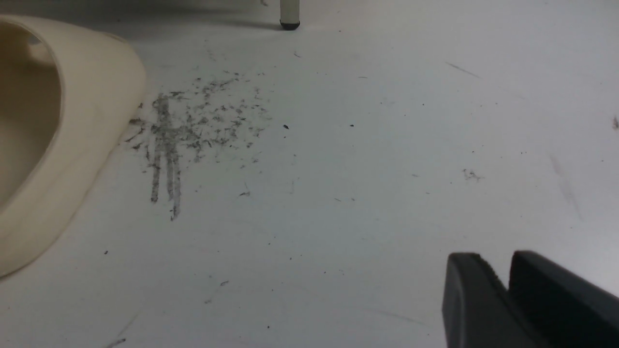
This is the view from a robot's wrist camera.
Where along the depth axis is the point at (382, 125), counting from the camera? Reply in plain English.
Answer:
Looking through the camera, the point at (382, 125) is about 14.3in away.
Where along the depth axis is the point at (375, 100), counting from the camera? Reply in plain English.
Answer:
Looking through the camera, the point at (375, 100) is about 15.3in away.
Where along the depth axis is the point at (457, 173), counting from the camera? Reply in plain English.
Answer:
Looking through the camera, the point at (457, 173) is about 12.8in away.
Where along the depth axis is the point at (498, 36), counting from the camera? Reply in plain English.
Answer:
Looking through the camera, the point at (498, 36) is about 19.0in away.
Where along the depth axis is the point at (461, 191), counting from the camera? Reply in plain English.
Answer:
Looking through the camera, the point at (461, 191) is about 12.3in away.
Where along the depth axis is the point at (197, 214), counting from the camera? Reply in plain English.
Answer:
Looking through the camera, the point at (197, 214) is about 11.4in away.
